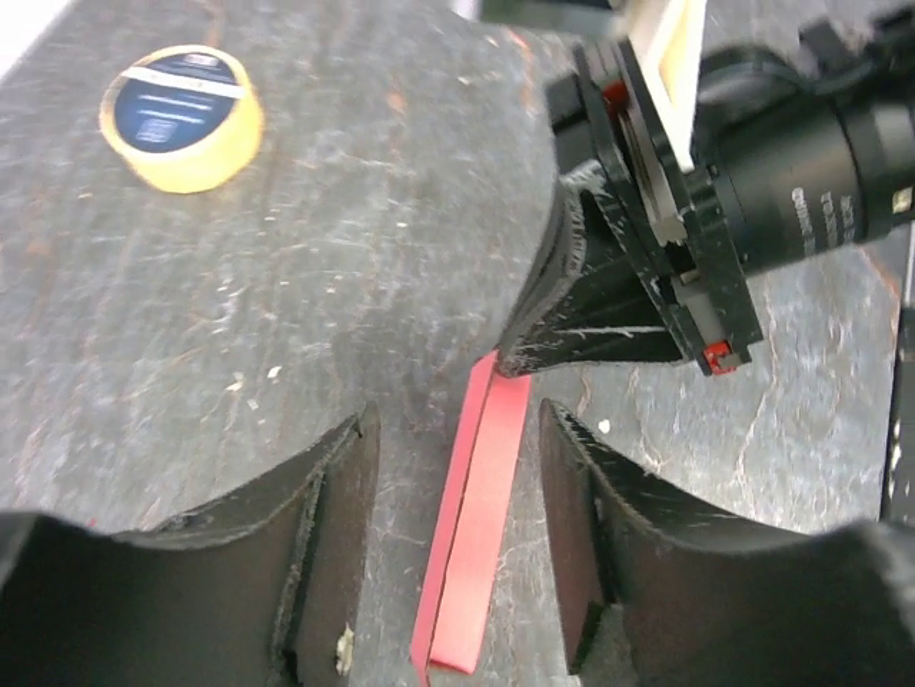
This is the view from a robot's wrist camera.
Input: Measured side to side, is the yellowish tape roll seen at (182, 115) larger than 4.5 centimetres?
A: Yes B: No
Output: A
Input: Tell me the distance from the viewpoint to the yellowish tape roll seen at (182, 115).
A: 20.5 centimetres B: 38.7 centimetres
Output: B
